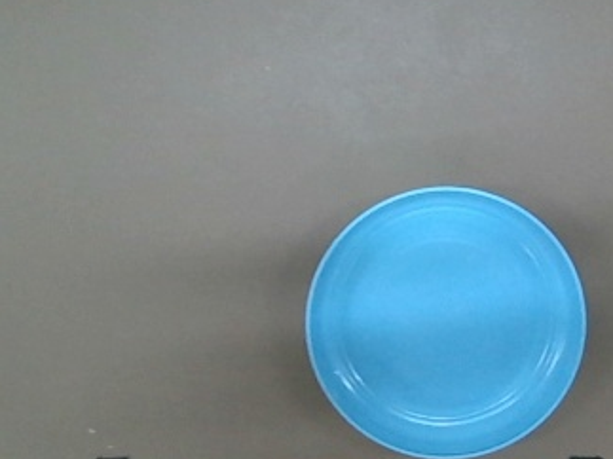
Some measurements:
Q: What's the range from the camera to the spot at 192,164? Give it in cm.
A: ~55.0 cm.
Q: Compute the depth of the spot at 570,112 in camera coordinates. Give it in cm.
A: ~51.0 cm.
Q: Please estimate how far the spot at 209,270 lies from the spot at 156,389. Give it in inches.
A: ~4.0 in.
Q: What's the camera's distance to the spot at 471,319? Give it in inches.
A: ~20.9 in.
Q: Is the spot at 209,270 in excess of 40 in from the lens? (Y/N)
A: N.
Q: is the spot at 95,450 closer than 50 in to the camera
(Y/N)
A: Y.
